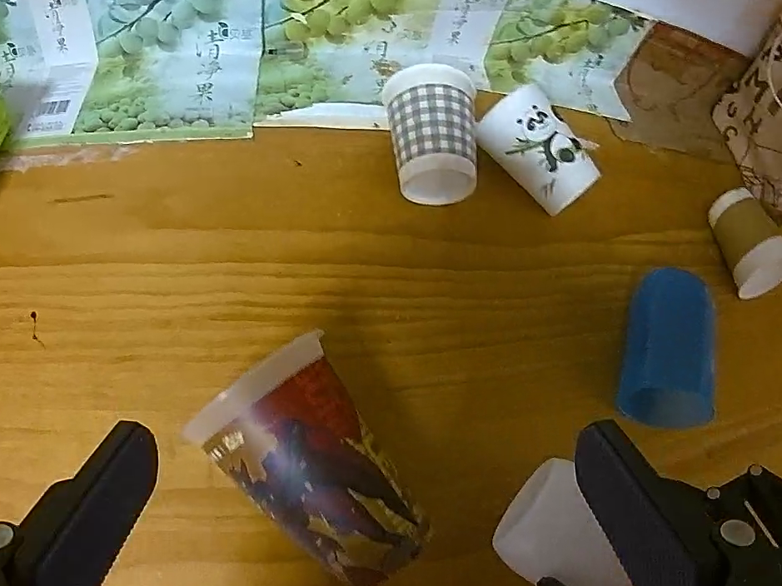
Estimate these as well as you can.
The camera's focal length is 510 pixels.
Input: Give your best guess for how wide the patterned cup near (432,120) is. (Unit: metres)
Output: 0.06
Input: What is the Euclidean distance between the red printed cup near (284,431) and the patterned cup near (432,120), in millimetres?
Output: 222
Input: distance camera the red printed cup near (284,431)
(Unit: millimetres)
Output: 204
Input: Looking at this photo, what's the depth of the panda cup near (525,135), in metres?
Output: 0.34
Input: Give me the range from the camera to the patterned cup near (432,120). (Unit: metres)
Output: 0.33
